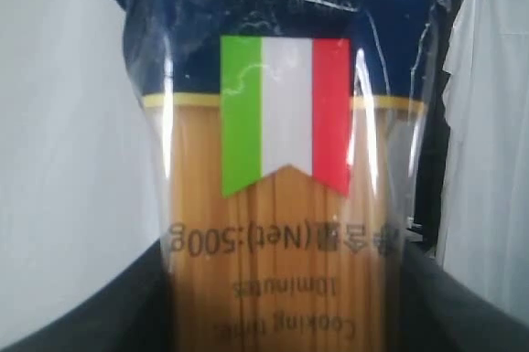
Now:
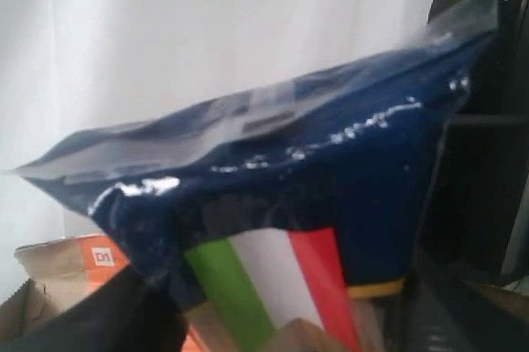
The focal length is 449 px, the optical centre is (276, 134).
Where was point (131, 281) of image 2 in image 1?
on the gripper
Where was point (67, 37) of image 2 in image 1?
out of view
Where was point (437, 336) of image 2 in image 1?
on the gripper
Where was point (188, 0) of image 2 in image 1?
out of view
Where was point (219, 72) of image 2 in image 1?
out of view
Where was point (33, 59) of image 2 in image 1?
out of view
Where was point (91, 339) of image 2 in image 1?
on the gripper
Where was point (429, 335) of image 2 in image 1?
on the gripper
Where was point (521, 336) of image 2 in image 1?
on the gripper
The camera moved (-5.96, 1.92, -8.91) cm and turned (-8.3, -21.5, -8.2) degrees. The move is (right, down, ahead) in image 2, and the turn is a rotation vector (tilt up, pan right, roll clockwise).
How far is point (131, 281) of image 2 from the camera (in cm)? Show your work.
Match in image 1: it moves with the camera, so can't triangulate
Estimated depth ≈ 8.6 cm
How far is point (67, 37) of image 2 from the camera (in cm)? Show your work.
Match in image 1: out of view, so can't triangulate
Estimated depth ≈ 48.9 cm
